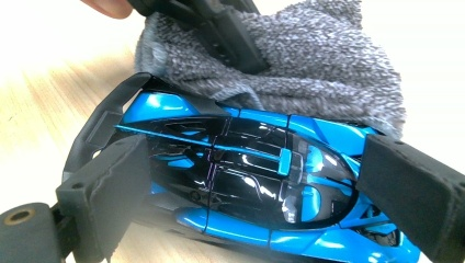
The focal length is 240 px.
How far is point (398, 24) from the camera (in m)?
0.19
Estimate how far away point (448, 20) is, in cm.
18.8
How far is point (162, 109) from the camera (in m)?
0.12
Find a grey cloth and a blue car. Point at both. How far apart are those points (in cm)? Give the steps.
Grey cloth: at (330, 79), depth ≈ 11.7 cm
Blue car: at (253, 169), depth ≈ 9.3 cm
Offset in the image plane ≈ 5.7 cm
Depth offset = 11.7 − 9.3 = 2.4 cm
Distance = √(offset in the image plane² + depth offset²) = √(5.7² + 2.4²) = 6.2 cm
